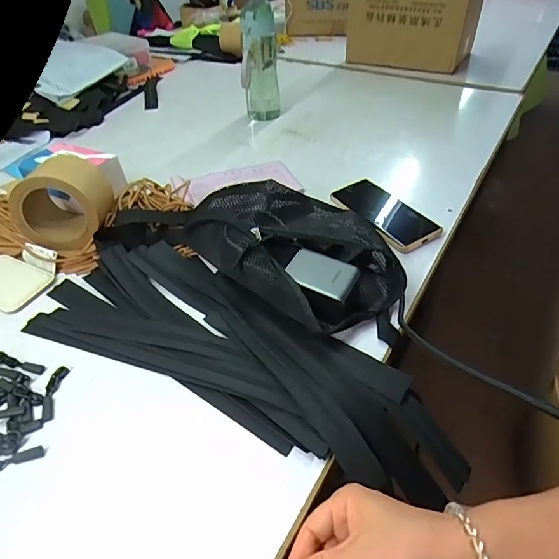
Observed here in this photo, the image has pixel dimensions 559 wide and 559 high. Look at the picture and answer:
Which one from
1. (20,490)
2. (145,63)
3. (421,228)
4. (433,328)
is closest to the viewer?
(20,490)

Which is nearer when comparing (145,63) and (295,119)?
(295,119)

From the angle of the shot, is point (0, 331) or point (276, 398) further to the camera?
point (0, 331)

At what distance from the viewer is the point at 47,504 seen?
342 mm

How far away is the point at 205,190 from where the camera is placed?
638 mm

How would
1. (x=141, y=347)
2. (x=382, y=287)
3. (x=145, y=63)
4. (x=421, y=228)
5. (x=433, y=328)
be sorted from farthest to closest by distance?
(x=433, y=328), (x=145, y=63), (x=421, y=228), (x=382, y=287), (x=141, y=347)

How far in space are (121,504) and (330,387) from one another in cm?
20.0

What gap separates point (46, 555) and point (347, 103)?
43.64 inches

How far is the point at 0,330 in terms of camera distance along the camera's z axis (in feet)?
1.538

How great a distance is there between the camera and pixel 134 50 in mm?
1005

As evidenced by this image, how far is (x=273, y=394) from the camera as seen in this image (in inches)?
15.28

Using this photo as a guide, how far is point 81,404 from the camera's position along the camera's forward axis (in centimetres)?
40.2

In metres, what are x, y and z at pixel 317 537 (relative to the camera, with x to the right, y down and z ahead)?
(0.029, 0.195, 0.316)

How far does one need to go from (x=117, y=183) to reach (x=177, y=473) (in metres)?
0.444

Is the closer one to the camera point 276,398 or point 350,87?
point 276,398

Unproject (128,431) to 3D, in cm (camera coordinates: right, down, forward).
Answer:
(-13.8, 13.9, 38.4)

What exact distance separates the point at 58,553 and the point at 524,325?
1.889m

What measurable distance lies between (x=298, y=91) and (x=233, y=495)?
3.507 feet

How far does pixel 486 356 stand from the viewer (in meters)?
1.891

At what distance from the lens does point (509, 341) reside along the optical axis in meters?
1.821

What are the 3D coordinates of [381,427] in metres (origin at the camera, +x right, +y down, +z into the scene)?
(0.093, 0.134, 0.375)

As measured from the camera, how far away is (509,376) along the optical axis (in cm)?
188.4

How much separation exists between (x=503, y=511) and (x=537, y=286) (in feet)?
5.367
